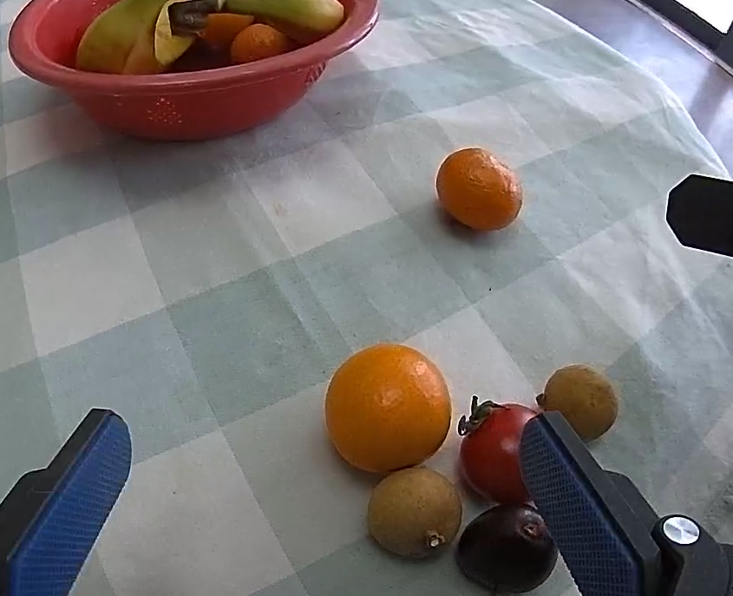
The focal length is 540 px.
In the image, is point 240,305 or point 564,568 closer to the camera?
point 564,568

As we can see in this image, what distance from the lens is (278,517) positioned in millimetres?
152

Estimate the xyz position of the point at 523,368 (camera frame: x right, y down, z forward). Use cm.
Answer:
(5.9, 2.7, 19.4)

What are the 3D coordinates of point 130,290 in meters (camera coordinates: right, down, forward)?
(-0.090, -0.002, 0.191)

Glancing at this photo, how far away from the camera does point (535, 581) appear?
5.28 inches

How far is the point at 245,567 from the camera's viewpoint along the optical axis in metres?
0.141

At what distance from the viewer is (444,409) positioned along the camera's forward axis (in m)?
0.153

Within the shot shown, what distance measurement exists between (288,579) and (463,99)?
0.849 ft

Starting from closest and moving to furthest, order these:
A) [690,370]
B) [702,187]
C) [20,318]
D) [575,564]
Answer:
[575,564], [702,187], [20,318], [690,370]

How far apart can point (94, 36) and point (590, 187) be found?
0.247 m

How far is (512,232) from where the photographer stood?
23.4 cm

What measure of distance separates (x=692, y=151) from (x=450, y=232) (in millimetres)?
207

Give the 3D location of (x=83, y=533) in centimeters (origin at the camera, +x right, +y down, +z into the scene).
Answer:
(-5.1, 4.5, 8.3)

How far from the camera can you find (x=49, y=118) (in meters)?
0.243

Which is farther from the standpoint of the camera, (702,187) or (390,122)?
(390,122)

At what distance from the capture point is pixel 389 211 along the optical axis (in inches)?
9.10

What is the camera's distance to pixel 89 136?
0.237 m

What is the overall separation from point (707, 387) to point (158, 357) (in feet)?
0.728

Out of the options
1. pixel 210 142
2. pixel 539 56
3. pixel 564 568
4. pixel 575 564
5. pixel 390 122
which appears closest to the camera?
pixel 575 564

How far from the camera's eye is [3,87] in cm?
25.8

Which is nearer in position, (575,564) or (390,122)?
(575,564)

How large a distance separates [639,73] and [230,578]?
0.414 meters

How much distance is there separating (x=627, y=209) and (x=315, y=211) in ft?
0.536
